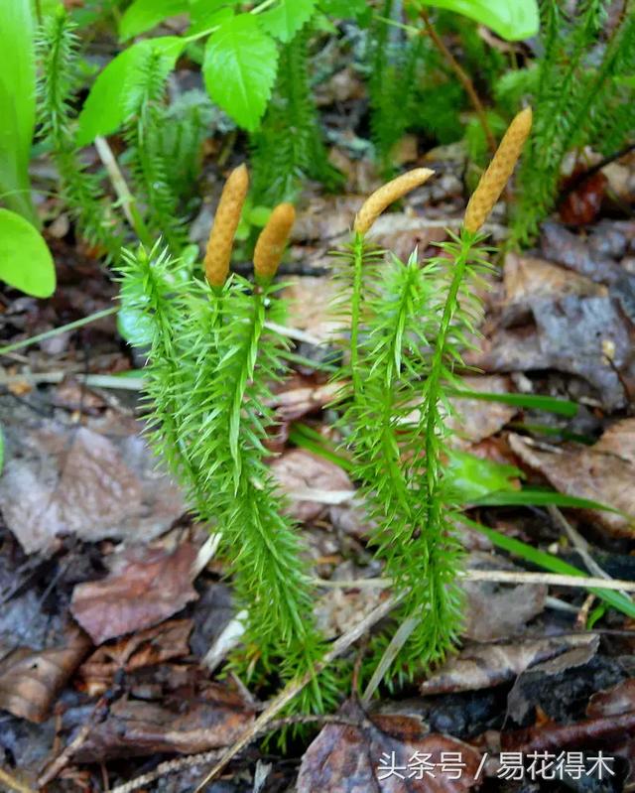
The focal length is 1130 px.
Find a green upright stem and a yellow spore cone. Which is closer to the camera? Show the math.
Green upright stem: at (439, 366), depth ≈ 23.0 cm
Yellow spore cone: at (498, 172), depth ≈ 20.8 cm
Depths: 20.8 < 23.0
Closer to the camera: yellow spore cone
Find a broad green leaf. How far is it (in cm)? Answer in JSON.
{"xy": [241, 69], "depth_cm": 31.9}
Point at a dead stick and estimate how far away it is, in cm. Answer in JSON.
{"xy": [461, 79], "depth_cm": 41.0}
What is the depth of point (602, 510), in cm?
33.7
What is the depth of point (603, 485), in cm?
34.7
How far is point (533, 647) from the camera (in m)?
0.304
